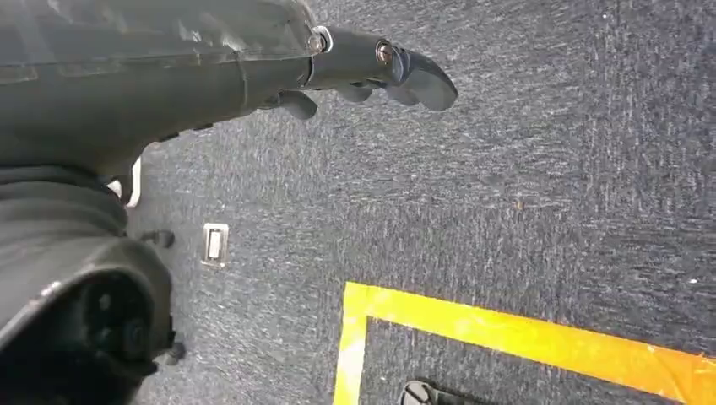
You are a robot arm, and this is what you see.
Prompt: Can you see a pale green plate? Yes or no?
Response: No

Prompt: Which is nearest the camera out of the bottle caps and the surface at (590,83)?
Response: I'd need a view that shows the bottle caps, and this one doesn't.

